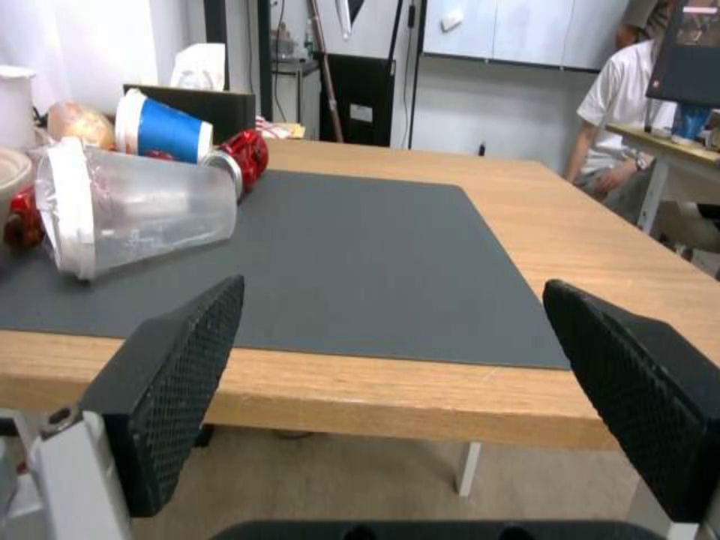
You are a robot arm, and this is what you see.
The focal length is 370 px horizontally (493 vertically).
- how much further is the surface at (x=503, y=508) than the surface at (x=508, y=311) from the cam
A: 49.4 cm
B: 73.3 cm
- B
- how much further is the surface at (x=445, y=82) than the surface at (x=367, y=245) from the cam
A: 238.6 cm
B: 428.6 cm
- A
- how much further is the surface at (x=427, y=456) than the surface at (x=274, y=383) from the cam
A: 31.2 cm
B: 17.9 cm
C: 54.2 cm
D: 94.4 cm
- D
